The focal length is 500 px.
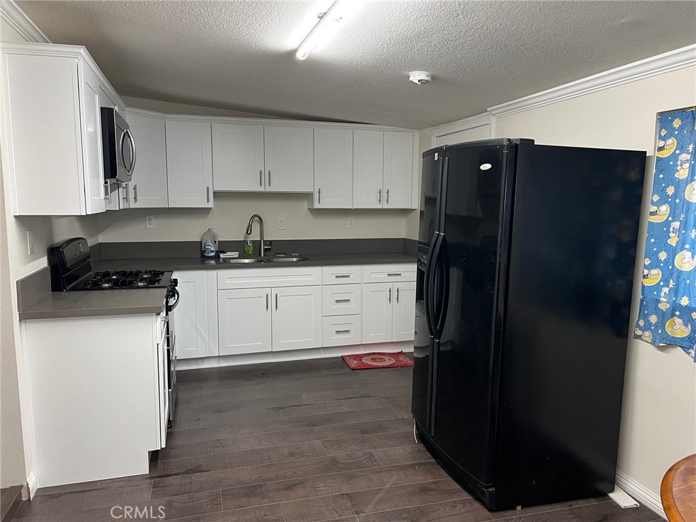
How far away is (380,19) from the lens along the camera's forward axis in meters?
2.10

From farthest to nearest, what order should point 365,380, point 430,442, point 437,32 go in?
point 365,380, point 430,442, point 437,32

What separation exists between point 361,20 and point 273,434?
2293 millimetres

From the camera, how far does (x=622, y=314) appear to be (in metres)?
2.39

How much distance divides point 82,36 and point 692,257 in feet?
10.2

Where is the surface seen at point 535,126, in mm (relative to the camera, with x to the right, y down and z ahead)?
(1188, -849, 3174)

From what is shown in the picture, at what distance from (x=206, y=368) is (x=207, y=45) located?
2.56m

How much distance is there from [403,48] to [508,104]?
123 cm

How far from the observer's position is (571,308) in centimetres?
229

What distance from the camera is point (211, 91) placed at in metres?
3.80

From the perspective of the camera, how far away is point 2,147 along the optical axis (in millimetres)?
2182

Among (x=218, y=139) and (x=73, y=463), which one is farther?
(x=218, y=139)

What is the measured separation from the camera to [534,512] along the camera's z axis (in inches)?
91.9

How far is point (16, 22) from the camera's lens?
219 cm

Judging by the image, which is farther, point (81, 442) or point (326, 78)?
point (326, 78)

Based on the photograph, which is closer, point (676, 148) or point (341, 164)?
point (676, 148)

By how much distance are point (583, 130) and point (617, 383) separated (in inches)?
53.3

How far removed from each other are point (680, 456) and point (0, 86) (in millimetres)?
3384

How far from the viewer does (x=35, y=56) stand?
2.19 metres

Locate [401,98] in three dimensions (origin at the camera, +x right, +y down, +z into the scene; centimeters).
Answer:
(38, -114, 354)

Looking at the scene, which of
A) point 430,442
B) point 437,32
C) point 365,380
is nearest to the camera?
point 437,32

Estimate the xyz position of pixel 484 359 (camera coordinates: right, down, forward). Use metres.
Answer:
(0.62, 0.45, 2.29)

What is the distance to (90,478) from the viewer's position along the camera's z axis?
249cm
